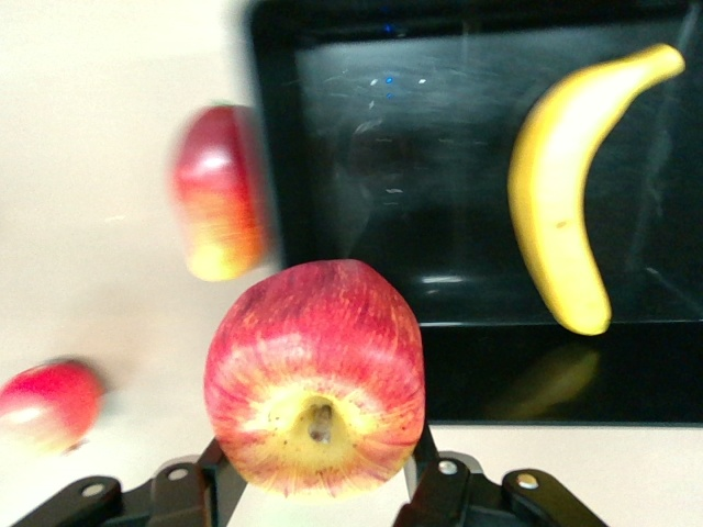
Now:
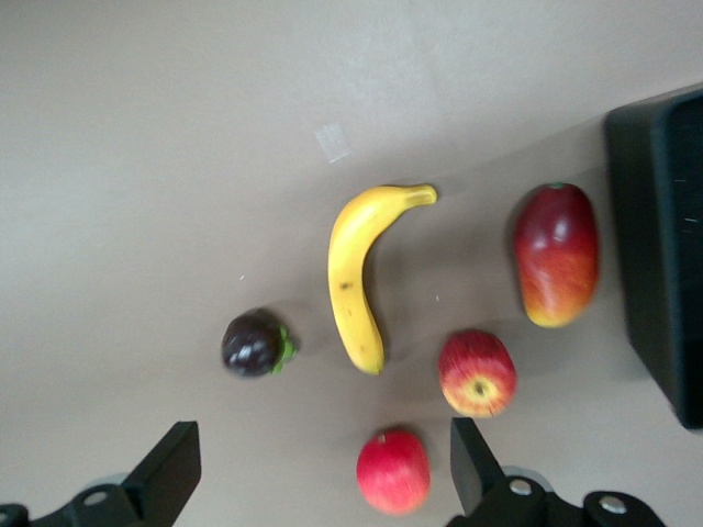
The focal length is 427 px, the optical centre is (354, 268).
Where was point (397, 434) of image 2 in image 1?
[59, 370]
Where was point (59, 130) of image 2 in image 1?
out of view
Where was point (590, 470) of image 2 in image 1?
hidden
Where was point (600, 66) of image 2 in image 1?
out of view
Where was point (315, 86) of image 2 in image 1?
out of view
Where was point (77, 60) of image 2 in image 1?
out of view
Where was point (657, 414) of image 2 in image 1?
hidden
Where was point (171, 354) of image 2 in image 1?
out of view
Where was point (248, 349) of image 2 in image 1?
out of view
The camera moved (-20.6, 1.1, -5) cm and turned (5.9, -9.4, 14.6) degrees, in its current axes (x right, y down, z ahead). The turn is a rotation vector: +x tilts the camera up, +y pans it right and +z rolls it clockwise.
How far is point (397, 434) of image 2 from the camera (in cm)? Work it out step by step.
Same point in image 1: (59, 370)
Lens distortion: small
With the camera's turn undone = (59, 370) rotated by (-5.9, 9.4, -14.6) degrees = (181, 466)
Shift in x = 181 - 397 = -216 px
Pixels from centre = 181 - 354 = -173 px
Depth = (focal length · move right - pixels from centre · move ahead) / shift = (427 · (-20.6) - (-173) · (-5)) / (-216) = (-8796.2 - 865) / (-216) = -9661.2 / (-216) = 44.7 cm
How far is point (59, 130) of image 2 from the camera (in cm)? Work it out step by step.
Same point in image 1: out of view, so can't triangulate
Depth by eye ≈ 39.2 cm
